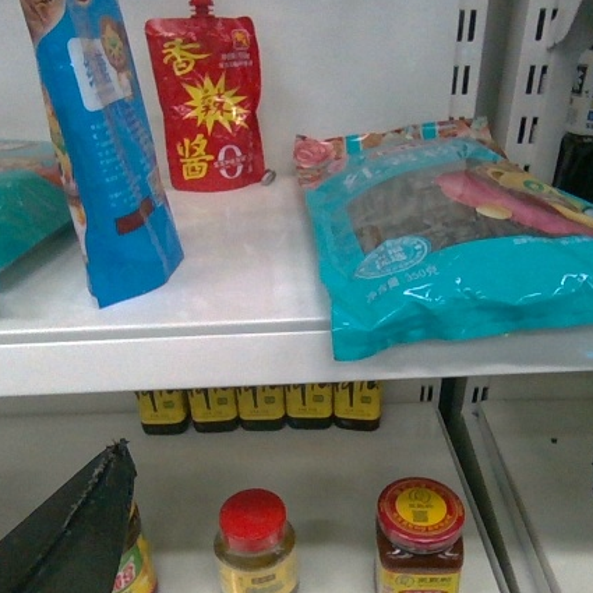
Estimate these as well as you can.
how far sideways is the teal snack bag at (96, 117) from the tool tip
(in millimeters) 114 mm left.
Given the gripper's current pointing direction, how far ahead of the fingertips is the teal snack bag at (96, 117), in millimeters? 228 mm.
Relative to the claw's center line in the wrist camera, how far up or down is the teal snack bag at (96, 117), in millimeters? 24 mm up.
